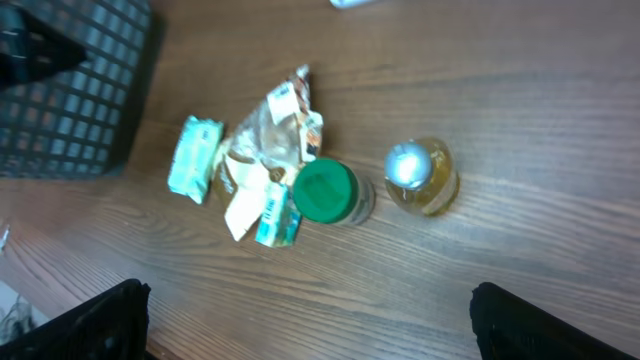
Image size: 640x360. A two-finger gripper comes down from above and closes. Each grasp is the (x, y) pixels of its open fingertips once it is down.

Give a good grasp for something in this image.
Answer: [[322, 231], [344, 155]]

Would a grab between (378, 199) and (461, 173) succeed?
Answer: Yes

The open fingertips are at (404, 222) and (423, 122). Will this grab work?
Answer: Yes

